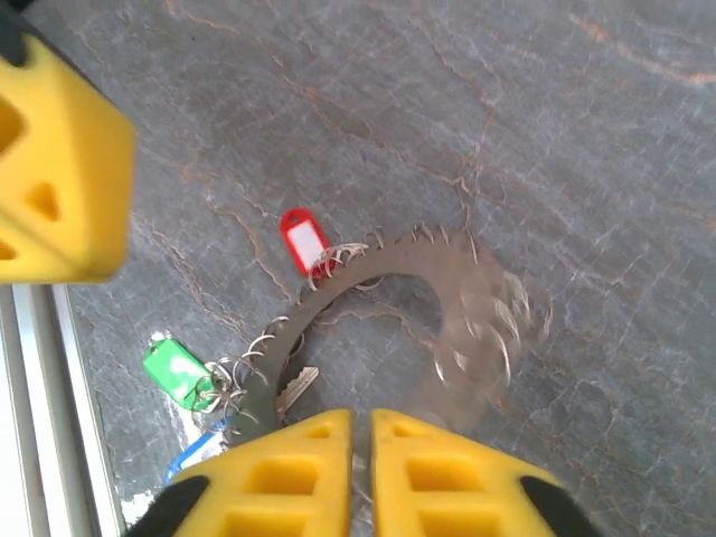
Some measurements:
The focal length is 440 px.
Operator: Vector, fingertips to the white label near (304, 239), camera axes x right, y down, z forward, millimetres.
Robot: (-35, -50, 168)
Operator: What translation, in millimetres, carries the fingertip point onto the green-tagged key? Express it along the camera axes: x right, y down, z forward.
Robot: (-102, 22, 143)
